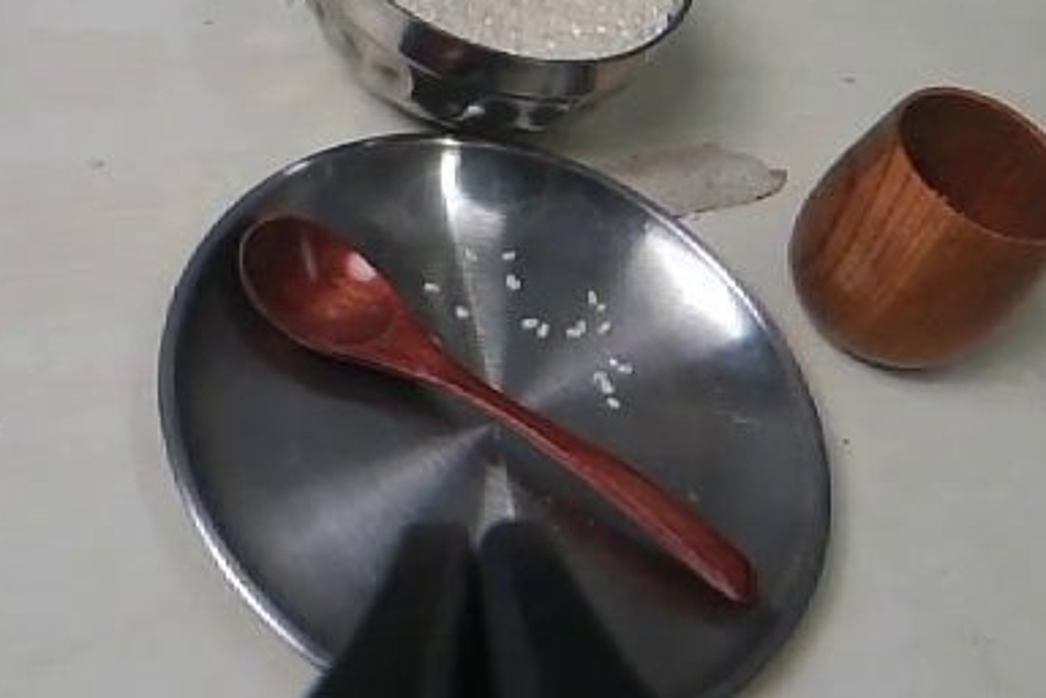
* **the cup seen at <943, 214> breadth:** 0.10 m
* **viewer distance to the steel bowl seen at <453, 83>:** 0.42 m
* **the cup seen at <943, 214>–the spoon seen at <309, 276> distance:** 0.20 m
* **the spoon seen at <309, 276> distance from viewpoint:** 0.40 m
